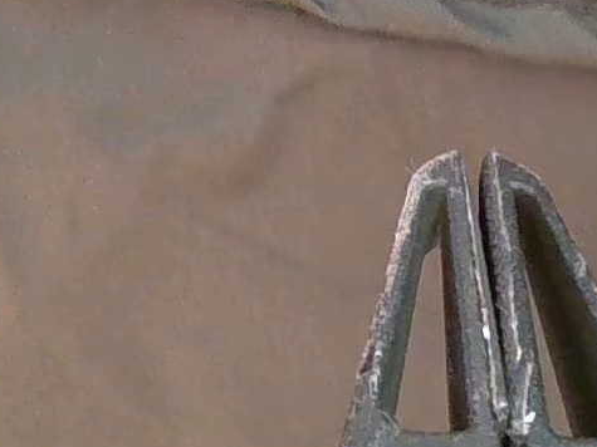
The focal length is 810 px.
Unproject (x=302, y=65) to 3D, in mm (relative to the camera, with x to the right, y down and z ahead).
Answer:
(1, -38, 197)

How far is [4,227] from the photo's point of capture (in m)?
0.24

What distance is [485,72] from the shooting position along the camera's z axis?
0.18 m

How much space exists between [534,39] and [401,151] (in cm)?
4.2

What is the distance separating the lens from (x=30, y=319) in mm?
243

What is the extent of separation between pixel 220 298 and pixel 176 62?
2.49 inches

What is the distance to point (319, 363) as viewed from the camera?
21.4cm

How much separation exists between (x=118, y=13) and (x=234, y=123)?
4.9 cm

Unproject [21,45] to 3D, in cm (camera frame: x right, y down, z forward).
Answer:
(-7.7, -5.1, 23.8)

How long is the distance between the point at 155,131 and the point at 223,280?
0.04 meters

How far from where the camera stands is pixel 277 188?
8.18 inches

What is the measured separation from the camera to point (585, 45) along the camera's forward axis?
0.535 feet

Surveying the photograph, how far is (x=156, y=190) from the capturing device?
0.22 meters

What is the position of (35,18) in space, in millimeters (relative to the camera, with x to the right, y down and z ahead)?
(-73, -58, 237)

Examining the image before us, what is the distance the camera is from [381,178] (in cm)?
19.7

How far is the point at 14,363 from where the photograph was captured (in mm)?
250
